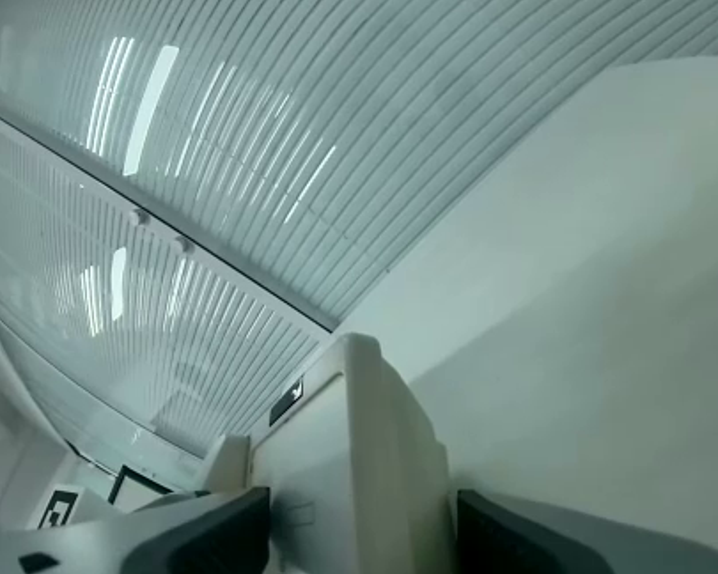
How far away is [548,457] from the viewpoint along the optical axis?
7.8cm

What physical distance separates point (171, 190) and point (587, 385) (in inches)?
23.46

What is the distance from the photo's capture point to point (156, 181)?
1.396 feet

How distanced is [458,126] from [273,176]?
0.273 meters

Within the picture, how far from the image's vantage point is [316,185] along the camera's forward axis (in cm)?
40.9

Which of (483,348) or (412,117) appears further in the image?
(412,117)

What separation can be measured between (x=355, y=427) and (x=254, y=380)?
663 mm

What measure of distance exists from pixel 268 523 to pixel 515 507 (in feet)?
0.269

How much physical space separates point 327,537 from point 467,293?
7.90 inches

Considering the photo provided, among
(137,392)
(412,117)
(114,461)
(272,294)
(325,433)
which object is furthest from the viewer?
(114,461)

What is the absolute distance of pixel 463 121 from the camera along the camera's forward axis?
339mm

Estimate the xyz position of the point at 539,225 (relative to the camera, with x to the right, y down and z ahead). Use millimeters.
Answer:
(138, -52, 189)

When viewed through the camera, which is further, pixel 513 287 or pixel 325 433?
pixel 513 287

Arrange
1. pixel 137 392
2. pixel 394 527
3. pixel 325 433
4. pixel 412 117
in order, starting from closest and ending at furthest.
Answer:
pixel 394 527 → pixel 325 433 → pixel 412 117 → pixel 137 392

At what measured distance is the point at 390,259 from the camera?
44.8 cm

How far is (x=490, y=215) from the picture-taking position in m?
0.272

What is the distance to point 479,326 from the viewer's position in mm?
173

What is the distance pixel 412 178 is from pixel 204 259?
379mm

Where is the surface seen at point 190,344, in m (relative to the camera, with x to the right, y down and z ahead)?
(-0.431, 0.130, 0.604)

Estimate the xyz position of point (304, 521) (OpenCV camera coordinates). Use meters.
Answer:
(-0.016, 0.068, 0.058)

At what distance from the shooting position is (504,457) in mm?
94

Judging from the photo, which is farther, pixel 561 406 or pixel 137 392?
pixel 137 392

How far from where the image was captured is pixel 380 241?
43.7 cm
